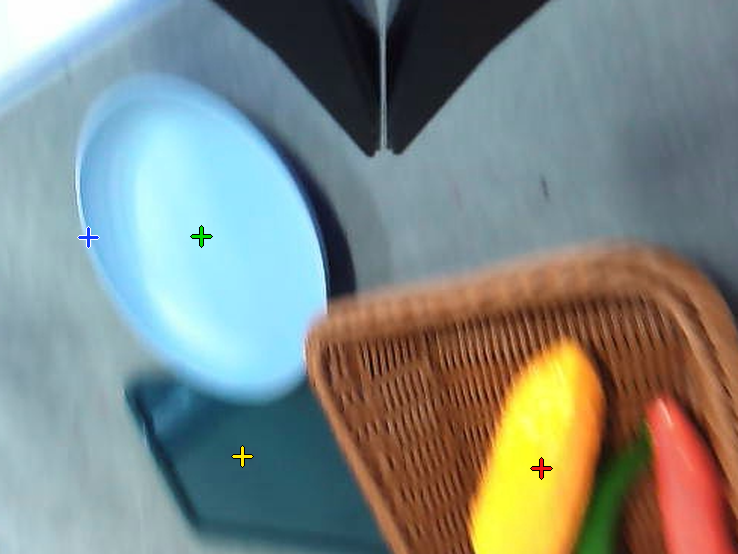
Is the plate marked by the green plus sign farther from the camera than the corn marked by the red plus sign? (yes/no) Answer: Yes.
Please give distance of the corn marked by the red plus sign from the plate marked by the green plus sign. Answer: 26.2 cm.
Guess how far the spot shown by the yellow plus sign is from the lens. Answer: 52.1 cm.
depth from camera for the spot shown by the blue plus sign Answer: 48.4 cm.
